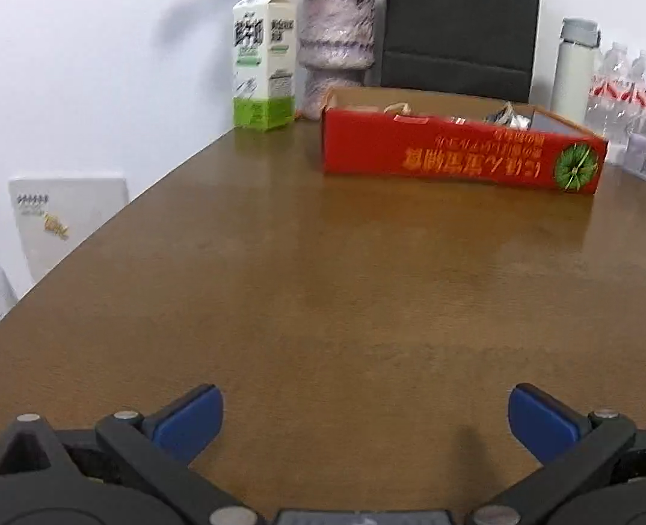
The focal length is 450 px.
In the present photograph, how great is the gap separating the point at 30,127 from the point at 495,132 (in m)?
1.088

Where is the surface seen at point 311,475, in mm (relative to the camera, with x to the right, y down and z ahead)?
(-6, 81, 158)

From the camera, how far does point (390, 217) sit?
370 mm

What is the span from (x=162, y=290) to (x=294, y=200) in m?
0.168

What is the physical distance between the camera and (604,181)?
521mm

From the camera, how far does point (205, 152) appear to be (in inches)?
21.72

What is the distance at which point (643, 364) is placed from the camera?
0.203 meters

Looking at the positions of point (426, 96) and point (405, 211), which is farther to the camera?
point (426, 96)

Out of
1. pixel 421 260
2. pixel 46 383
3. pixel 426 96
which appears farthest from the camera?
pixel 426 96

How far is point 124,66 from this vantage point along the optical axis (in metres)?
0.847

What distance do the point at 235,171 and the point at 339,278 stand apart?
9.70 inches

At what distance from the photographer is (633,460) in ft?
0.235

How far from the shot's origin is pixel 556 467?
68mm

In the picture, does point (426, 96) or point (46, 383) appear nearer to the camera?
point (46, 383)

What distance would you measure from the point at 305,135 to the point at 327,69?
0.153 meters

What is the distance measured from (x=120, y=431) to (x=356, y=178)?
0.403 meters

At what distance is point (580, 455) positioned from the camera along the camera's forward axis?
0.070m

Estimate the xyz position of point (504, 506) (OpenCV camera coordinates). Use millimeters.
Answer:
(28, 39, 59)

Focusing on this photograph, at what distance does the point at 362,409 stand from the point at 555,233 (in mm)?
268

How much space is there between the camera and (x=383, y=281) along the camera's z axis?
282 millimetres

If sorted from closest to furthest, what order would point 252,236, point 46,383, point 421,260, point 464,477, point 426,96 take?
point 464,477
point 46,383
point 421,260
point 252,236
point 426,96

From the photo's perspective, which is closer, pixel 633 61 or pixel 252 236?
pixel 252 236

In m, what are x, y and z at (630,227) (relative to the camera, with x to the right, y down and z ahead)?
(0.313, -0.039, 0.383)
